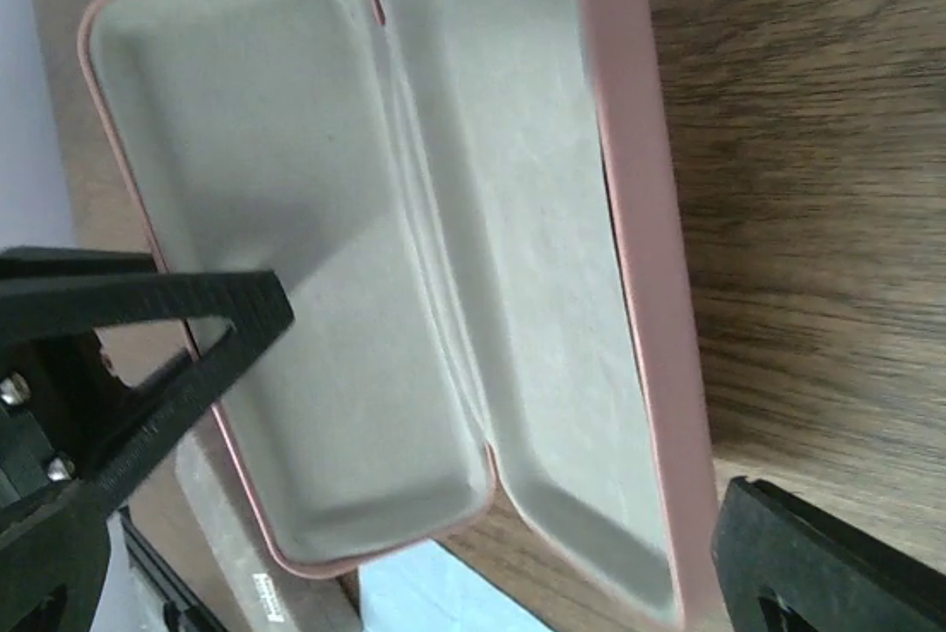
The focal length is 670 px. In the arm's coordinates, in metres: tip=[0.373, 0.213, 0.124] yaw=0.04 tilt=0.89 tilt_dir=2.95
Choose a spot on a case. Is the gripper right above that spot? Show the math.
Case: at (435, 148)
Going straight down, the gripper lands at: (757, 347)
Gap right in the image: about -0.074 m
Gap up in the image: about 0.046 m
Image right, in the arm's axes = (cos(yaw), sin(yaw)) = (cos(0.04), sin(0.04)) = (0.999, 0.040)
Image up, in the arm's axes = (-sin(yaw), cos(yaw)) = (-0.040, 0.999)
Move = gap right * image right + gap up * image up = -0.074 * (0.999, 0.040) + 0.046 * (-0.040, 0.999) = (-0.076, 0.043) m
New position = tip + move = (0.373, 0.213) + (-0.076, 0.043) = (0.297, 0.256) m
Length of the move = sqrt((-0.076)^2 + 0.043^2) = 0.087 m
Lined up (within 0.02 m)? 0.087 >= 0.02, so no
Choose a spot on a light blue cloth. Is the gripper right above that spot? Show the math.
Light blue cloth: at (443, 631)
Going straight down, the gripper lands at: (757, 347)
Gap right in the image: about -0.116 m
Gap up in the image: about -0.168 m
Image right, in the arm's axes = (cos(yaw), sin(yaw)) = (cos(0.04), sin(0.04)) = (0.999, 0.040)
Image up, in the arm's axes = (-sin(yaw), cos(yaw)) = (-0.040, 0.999)
Move = gap right * image right + gap up * image up = -0.116 * (0.999, 0.040) + (-0.168) * (-0.040, 0.999) = (-0.109, -0.172) m
New position = tip + move = (0.373, 0.213) + (-0.109, -0.172) = (0.264, 0.041) m
Length of the move = sqrt((-0.109)^2 + (-0.172)^2) = 0.204 m
Lined up (within 0.02 m)? 0.204 >= 0.02, so no
